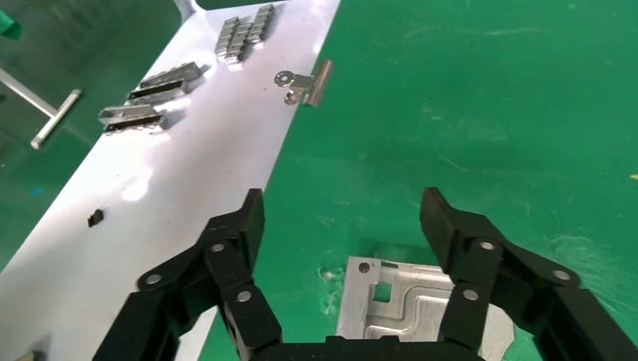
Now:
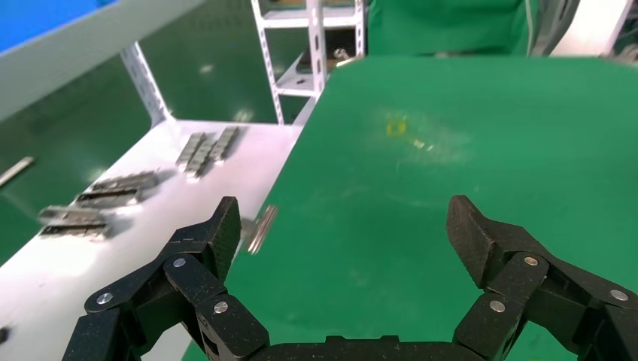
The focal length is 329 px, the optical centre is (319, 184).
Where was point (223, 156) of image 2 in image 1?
[262, 38]
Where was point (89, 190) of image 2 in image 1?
[138, 88]
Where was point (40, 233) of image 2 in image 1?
[104, 131]
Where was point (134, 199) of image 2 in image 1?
[181, 91]
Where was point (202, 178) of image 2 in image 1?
[244, 63]
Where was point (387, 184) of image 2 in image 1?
[457, 20]
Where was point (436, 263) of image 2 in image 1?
[524, 90]
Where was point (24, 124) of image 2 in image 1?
[62, 58]
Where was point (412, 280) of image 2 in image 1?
[496, 110]
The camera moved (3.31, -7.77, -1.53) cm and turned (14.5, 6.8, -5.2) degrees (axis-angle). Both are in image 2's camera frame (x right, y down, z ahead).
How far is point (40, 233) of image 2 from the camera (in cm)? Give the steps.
Match in image 1: (104, 131)
Lens distortion: small
Corrected for the turn = (104, 131) rotated by (-14.5, -6.8, 5.2) degrees = (50, 191)
Disparity in y = 191 - 233 = -42 px
Pixels from centre = 191 - 184 = 7 px
Depth = (focal length * move down - pixels from centre * move ahead) / disparity = (329 * (-7.77) - 7 * (-1.53)) / (-42) = (-2556.33 - (-10.71)) / (-42) = -2545.62 / (-42) = 60.6 cm
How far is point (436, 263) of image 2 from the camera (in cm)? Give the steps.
Match in image 1: (524, 90)
Lens distortion: small
Corrected for the turn = (524, 90) rotated by (-14.5, -6.8, 5.2) degrees = (471, 194)
Disparity in y = 194 - 263 = -69 px
Pixels from centre = 194 - 184 = 10 px
Depth = (focal length * move down - pixels from centre * move ahead) / disparity = (329 * (-7.77) - 10 * (-1.53)) / (-69) = (-2556.33 - (-15.3)) / (-69) = -2541.03 / (-69) = 36.8 cm
